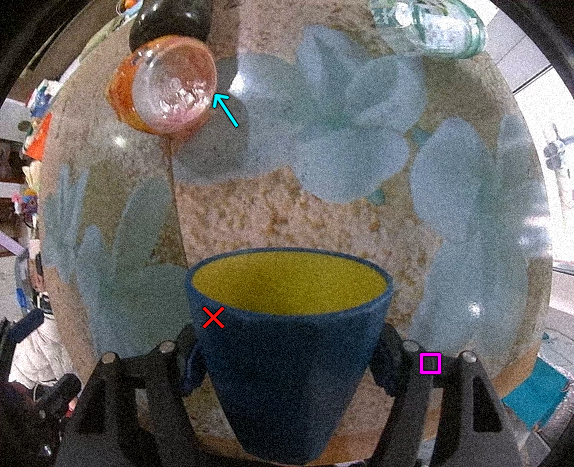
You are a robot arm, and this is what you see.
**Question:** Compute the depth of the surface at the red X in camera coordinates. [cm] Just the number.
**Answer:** 5.3

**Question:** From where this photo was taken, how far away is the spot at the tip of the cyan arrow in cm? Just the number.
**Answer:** 12.4

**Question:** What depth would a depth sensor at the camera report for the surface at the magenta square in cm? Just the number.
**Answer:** 6.1

